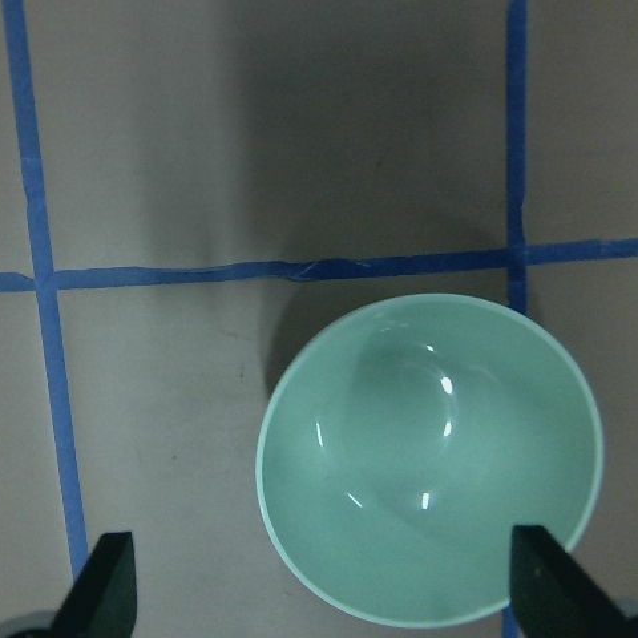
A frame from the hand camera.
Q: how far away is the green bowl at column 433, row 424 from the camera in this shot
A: 0.33 m.
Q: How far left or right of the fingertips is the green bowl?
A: Right by 0.07 m.
